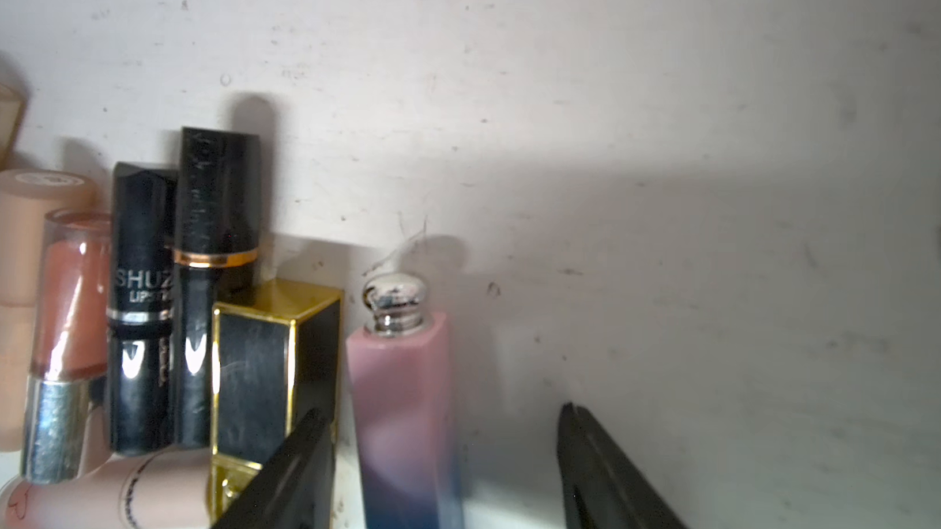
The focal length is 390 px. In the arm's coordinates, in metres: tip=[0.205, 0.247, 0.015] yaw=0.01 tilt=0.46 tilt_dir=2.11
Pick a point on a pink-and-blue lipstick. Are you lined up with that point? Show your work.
Pink-and-blue lipstick: pixel (403, 404)
Spot straight below the gripper: (445, 428)
Error right in the picture: about -0.008 m
Error up in the picture: about 0.009 m
Picture right, in the arm's axes = (cos(yaw), sin(yaw)) = (cos(0.01), sin(0.01)) = (1.000, 0.010)
Picture up, in the arm's axes = (-sin(yaw), cos(yaw)) = (-0.010, 1.000)
Move = error right * picture right + error up * picture up = -0.008 * (1.000, 0.010) + 0.009 * (-0.010, 1.000) = (-0.008, 0.009) m
Target = tip + move = (0.205, 0.247) + (-0.008, 0.009) = (0.197, 0.256) m
Distance to move = sqrt((-0.008)^2 + 0.009^2) = 0.012 m
Lined up (within 0.02 m)? 0.012 < 0.02, so yes
